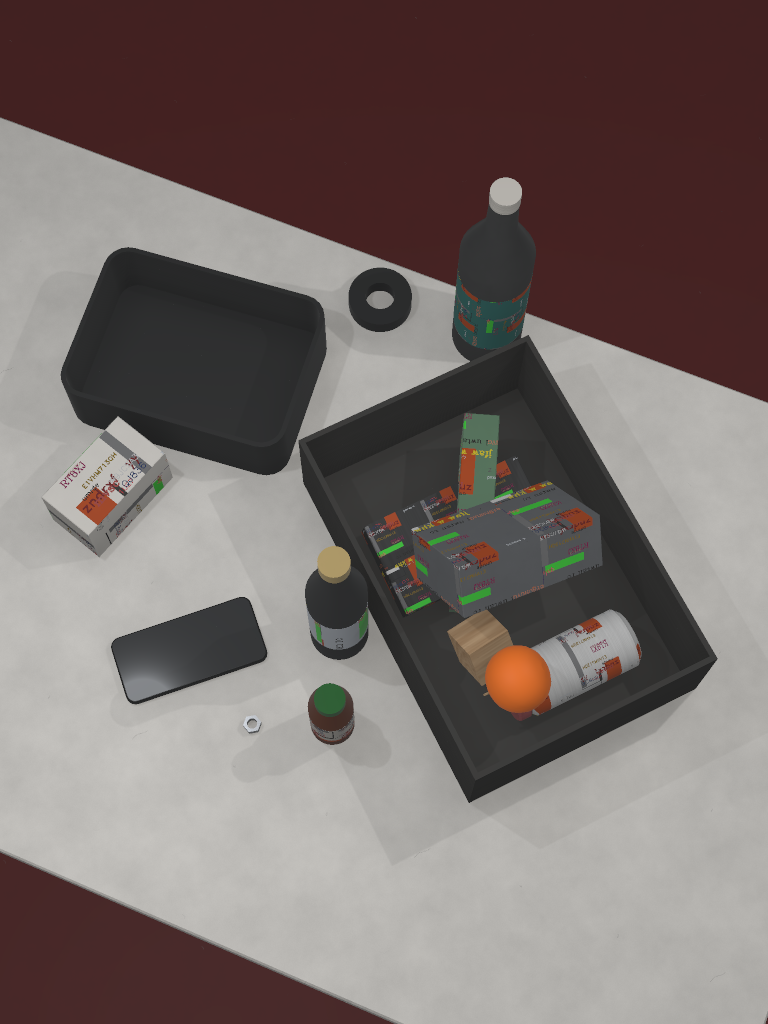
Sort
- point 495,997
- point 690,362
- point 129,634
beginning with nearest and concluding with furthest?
point 495,997
point 129,634
point 690,362

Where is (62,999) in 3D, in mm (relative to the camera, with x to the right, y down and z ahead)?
(-459, 695, 2392)

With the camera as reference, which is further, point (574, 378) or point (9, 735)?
point (574, 378)

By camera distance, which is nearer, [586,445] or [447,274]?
[586,445]

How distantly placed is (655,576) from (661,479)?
0.564 ft

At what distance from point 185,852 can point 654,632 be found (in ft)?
1.72

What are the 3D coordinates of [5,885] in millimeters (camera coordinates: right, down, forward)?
(-552, 545, 2446)

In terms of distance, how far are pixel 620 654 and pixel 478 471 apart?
0.23m

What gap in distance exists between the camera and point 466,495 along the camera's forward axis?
167.4 centimetres

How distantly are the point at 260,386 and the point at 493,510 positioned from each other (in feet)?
1.06

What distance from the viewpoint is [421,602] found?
1.70 m

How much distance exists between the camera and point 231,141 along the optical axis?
113.01 inches

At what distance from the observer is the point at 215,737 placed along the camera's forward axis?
5.538ft

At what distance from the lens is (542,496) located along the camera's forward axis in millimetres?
1662

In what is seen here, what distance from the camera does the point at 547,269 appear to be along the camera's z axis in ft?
9.15

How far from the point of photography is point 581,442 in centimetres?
168.0

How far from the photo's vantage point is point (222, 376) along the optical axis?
71.63 inches
